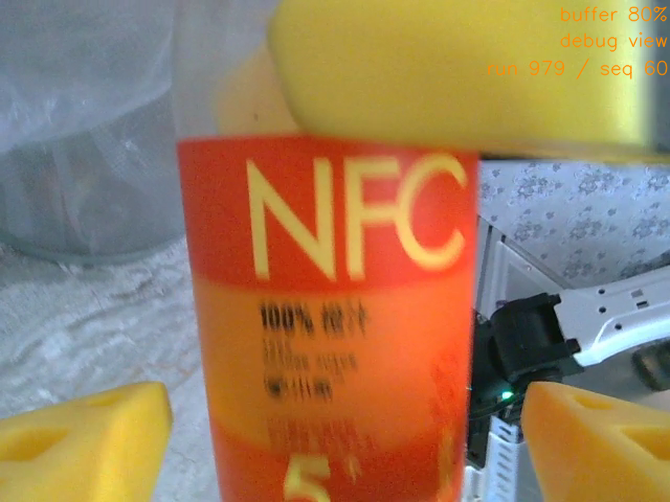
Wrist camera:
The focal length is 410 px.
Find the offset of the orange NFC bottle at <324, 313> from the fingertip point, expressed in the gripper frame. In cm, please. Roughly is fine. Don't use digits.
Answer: left zero centimetres, up three centimetres and back one centimetre
